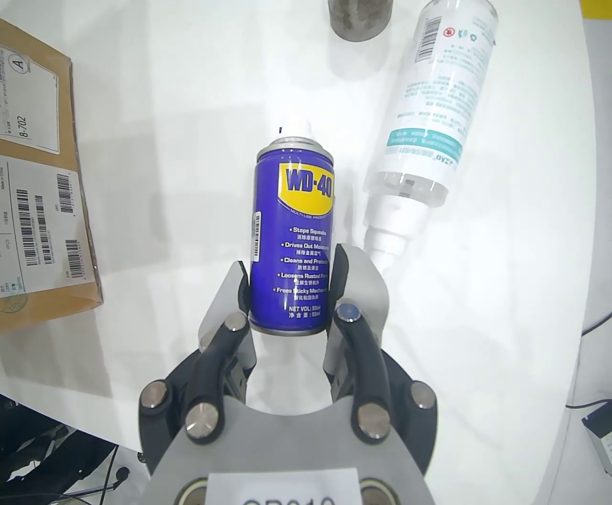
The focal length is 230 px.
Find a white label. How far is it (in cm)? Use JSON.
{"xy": [431, 109], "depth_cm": 10.2}
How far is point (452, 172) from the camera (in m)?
0.109
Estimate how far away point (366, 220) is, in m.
0.152
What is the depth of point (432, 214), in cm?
14.4
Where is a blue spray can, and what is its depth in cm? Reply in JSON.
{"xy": [291, 235], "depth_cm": 10.8}
